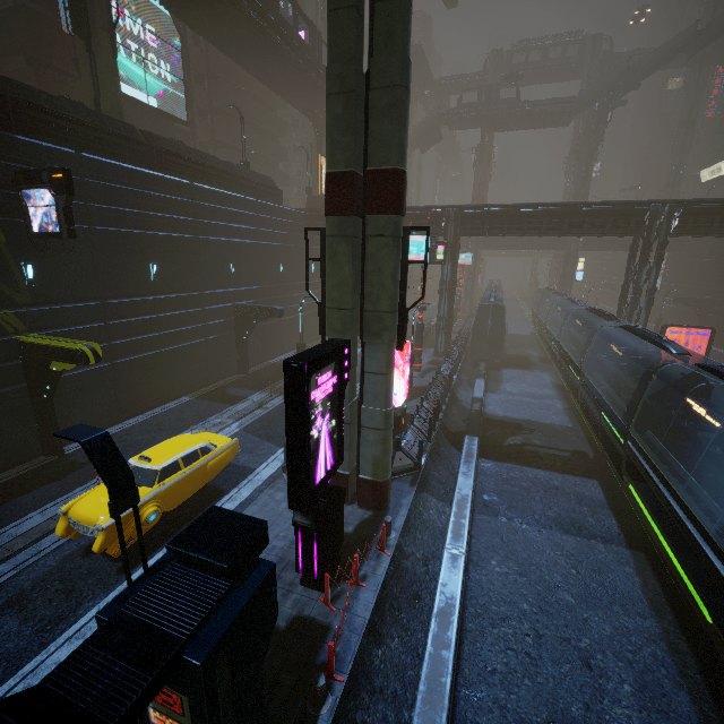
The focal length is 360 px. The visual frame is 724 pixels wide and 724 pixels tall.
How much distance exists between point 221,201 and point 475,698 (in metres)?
25.1

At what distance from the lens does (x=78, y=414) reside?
52.5 feet

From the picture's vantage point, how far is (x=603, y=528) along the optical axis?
13.0 meters

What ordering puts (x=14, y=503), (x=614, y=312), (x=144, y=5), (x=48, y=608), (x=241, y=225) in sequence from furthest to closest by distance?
(x=614, y=312) → (x=144, y=5) → (x=241, y=225) → (x=14, y=503) → (x=48, y=608)

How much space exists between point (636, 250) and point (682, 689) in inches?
1100

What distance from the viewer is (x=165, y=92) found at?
29.4 metres

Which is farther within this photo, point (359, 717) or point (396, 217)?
point (396, 217)

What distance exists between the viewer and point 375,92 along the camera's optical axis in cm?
884

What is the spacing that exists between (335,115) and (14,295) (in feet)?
44.0

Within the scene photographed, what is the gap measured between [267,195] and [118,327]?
1577 centimetres

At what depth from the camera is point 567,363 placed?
24891mm

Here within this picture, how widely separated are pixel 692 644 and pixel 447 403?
44.8 feet

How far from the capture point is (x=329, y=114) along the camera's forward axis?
9.33 m

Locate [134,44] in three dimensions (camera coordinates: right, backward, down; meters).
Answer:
(-16.73, -26.56, -23.28)

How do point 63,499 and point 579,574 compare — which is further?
point 63,499

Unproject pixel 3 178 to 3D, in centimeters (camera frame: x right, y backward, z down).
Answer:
(-1243, -1257, -638)

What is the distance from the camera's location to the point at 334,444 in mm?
8992

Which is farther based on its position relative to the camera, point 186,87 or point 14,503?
point 186,87

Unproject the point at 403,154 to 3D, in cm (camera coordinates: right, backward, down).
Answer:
(104, -914, -524)

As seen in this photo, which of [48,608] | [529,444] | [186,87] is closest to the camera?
[48,608]

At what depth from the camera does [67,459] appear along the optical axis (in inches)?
570

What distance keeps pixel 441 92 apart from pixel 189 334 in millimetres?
78874

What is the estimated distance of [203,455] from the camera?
12.2m
